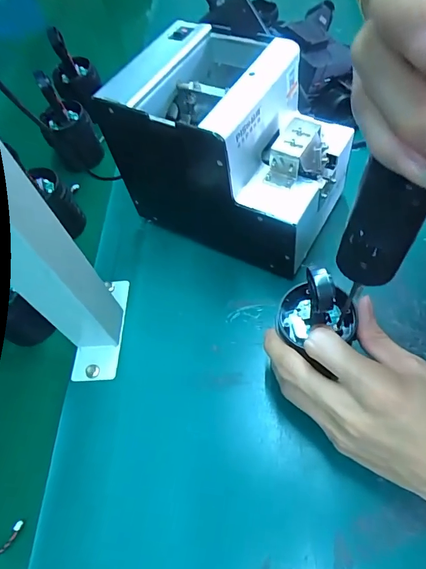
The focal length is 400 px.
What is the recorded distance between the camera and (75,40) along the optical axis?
4.060 feet

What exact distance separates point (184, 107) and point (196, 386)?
272 millimetres

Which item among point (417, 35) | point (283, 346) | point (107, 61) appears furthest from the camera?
point (107, 61)

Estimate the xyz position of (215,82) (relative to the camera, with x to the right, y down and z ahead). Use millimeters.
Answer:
(2, -192, 379)

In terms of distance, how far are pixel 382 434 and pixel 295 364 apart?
0.062 meters

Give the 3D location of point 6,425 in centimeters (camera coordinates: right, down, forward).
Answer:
(-19.2, 13.2, 38.2)

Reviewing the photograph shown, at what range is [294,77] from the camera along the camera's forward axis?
331 mm

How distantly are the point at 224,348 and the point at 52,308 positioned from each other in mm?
180

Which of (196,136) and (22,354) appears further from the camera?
(22,354)

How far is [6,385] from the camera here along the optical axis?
0.395 metres

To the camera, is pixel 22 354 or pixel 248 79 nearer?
pixel 248 79

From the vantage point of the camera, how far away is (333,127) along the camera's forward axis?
13.75 inches

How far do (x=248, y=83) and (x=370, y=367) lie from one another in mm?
224

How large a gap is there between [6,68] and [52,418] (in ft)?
4.367

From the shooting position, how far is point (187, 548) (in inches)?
12.96

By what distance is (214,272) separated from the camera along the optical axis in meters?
0.404

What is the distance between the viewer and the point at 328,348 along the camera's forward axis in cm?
23.2

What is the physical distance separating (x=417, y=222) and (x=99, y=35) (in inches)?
53.00

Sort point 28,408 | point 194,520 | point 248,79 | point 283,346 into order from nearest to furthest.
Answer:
point 283,346, point 248,79, point 194,520, point 28,408

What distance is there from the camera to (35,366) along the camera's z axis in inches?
16.25

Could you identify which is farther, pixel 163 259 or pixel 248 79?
pixel 163 259

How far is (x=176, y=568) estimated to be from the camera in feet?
1.054

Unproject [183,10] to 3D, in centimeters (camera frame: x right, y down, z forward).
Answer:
(-5.3, -48.4, 70.6)
